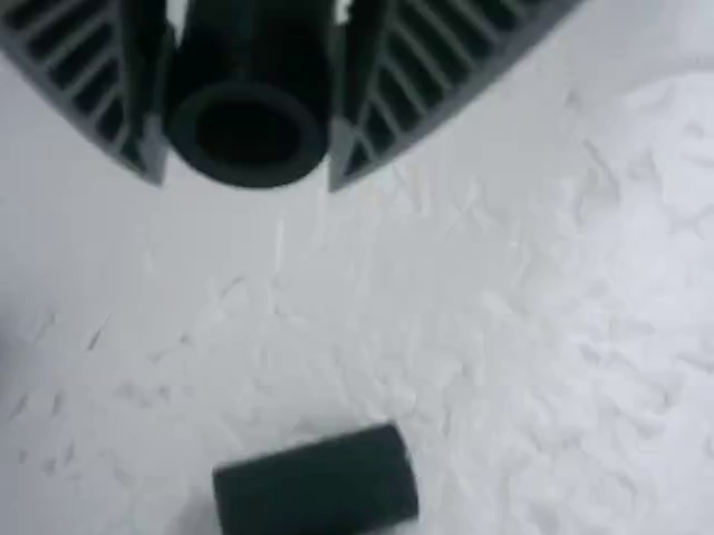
is the point at [56, 416] closer than 400 millimetres to the camera
Return JSON.
=> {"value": true}
At what distance from the camera does the point at [340, 421] appear (millimetres)? Roughly is fine. Return JSON.
=> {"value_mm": 240}
How much is the distance from the point at [56, 416] to the point at [105, 400] (millimetres)? Roughly is fine. Return JSON.
=> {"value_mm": 27}
Looking at this photo, what's the depth of the point at [209, 377] (millimetres)? Roughly is fine. Return JSON.
=> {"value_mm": 237}
Tell me the distance from the viewpoint to the point at [175, 431]. Give it in millimetres. Roughly is fine. Return JSON.
=> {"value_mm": 246}
